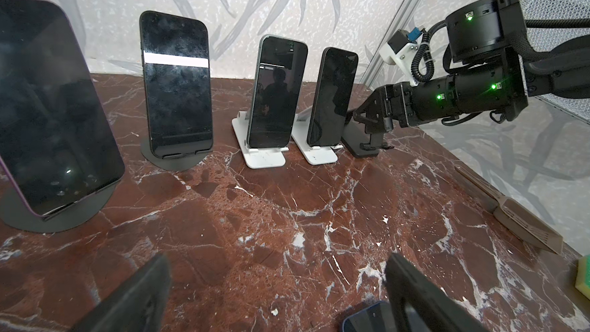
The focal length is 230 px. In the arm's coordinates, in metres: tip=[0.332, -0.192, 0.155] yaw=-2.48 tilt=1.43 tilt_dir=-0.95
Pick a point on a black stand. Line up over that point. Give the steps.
Black stand: at (15, 215)
Spot straight below the gripper: below the picture
Gap right in the picture ≈ -0.204 m
Gap up in the picture ≈ 0.080 m
Picture right, in the arm's axes = (cos(yaw), sin(yaw)) = (cos(-2.48), sin(-2.48)) = (-0.789, -0.614)
Picture up, in the arm's axes = (-sin(yaw), cos(yaw)) = (0.614, -0.789)
Move = gap right * picture right + gap up * picture up = -0.204 * (-0.789, -0.614) + 0.080 * (0.614, -0.789) = (0.210, 0.062) m
Goal = tip + move = (0.332, -0.192) + (0.210, 0.062) = (0.542, -0.130) m
Length of the move = sqrt(0.210^2 + 0.062^2) = 0.219 m
Lined up to begin with (within 0.02 m)? 0.219 >= 0.02, so no
